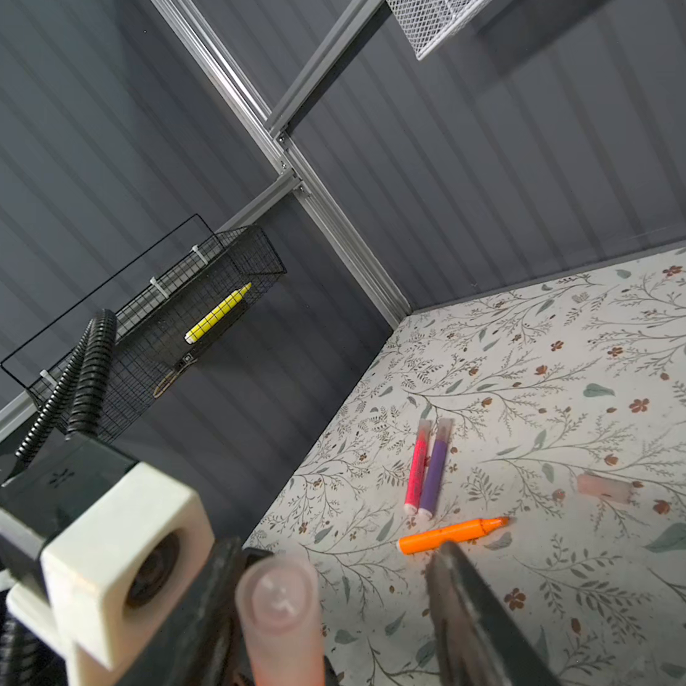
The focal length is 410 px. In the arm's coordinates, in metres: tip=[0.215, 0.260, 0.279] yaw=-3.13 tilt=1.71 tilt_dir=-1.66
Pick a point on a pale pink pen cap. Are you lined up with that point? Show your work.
Pale pink pen cap: pixel (279, 607)
Going straight down, the gripper lands: below the image
Offset right in the image ≈ -0.002 m
Offset up in the image ≈ -0.017 m (as if seen from straight overhead; perspective puts the point's pixel above the landing spot)
Image right, in the arm's axes = (cos(yaw), sin(yaw)) = (cos(-3.13), sin(-3.13)) = (-1.000, -0.012)
Image up, in the arm's axes = (-sin(yaw), cos(yaw)) = (0.012, -1.000)
Move = offset right × image right + offset up × image up = -0.002 × (-1.000, -0.012) + (-0.017) × (0.012, -1.000) = (0.002, 0.017) m
Goal = tip + move = (0.215, 0.260) + (0.002, 0.017) = (0.217, 0.277) m
Distance to move = √(0.002² + 0.017²) = 0.017 m
Lined up (within 0.02 m)? 0.017 < 0.02, so yes
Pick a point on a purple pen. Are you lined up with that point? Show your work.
Purple pen: pixel (435, 471)
Going straight down, the gripper lands: below the image
Offset right in the image ≈ -0.035 m
Offset up in the image ≈ 0.340 m
Image right, in the arm's axes = (cos(yaw), sin(yaw)) = (cos(-3.13), sin(-3.13)) = (-1.000, -0.012)
Image up, in the arm's axes = (-sin(yaw), cos(yaw)) = (0.012, -1.000)
Move = offset right × image right + offset up × image up = -0.035 × (-1.000, -0.012) + 0.340 × (0.012, -1.000) = (0.039, -0.340) m
Goal = tip + move = (0.215, 0.260) + (0.039, -0.340) = (0.254, -0.080) m
Distance to move = √(0.039² + (-0.340)²) = 0.342 m
Lined up (within 0.02 m)? 0.342 ≥ 0.02, so no
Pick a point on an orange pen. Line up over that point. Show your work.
Orange pen: pixel (480, 527)
Going straight down, the gripper lands: below the image
Offset right in the image ≈ -0.014 m
Offset up in the image ≈ 0.242 m
Image right, in the arm's axes = (cos(yaw), sin(yaw)) = (cos(-3.13), sin(-3.13)) = (-1.000, -0.012)
Image up, in the arm's axes = (-sin(yaw), cos(yaw)) = (0.012, -1.000)
Move = offset right × image right + offset up × image up = -0.014 × (-1.000, -0.012) + 0.242 × (0.012, -1.000) = (0.017, -0.242) m
Goal = tip + move = (0.215, 0.260) + (0.017, -0.242) = (0.232, 0.018) m
Distance to move = √(0.017² + (-0.242)²) = 0.243 m
Lined up to begin with (within 0.02 m)? 0.243 ≥ 0.02, so no
